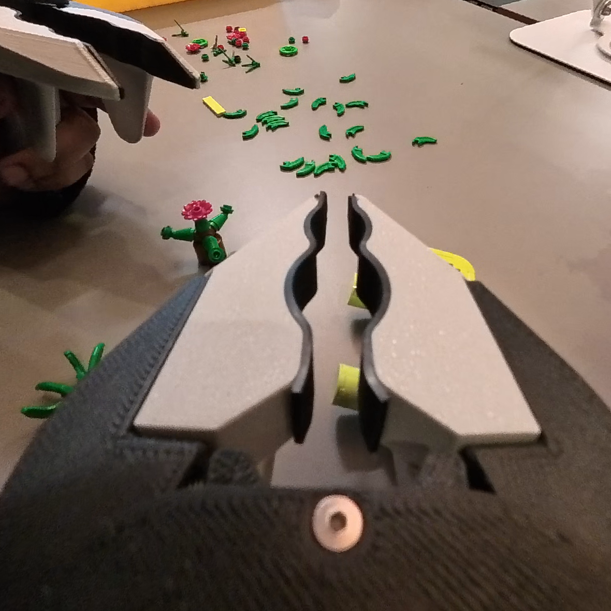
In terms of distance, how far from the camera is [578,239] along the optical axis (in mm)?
229

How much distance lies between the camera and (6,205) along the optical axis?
11.00 inches

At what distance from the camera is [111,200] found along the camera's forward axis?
277 mm

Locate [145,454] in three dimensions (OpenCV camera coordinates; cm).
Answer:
(-2.3, 2.0, 6.8)

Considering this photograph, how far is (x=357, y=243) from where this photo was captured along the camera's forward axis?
127mm

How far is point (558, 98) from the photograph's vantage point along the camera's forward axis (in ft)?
1.051

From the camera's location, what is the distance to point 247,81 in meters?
0.366

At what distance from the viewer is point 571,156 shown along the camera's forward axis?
0.902 feet

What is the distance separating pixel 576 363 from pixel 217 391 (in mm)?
181

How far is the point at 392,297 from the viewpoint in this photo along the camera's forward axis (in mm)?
89

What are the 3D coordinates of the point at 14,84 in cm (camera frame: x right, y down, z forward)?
(-12.6, -9.9, 17.9)

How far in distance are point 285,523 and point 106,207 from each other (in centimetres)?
26.8

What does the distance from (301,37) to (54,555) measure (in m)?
0.493

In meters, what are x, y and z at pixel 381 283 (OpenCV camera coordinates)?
(0.018, -0.006, 0.097)

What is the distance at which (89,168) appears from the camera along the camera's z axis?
259 millimetres
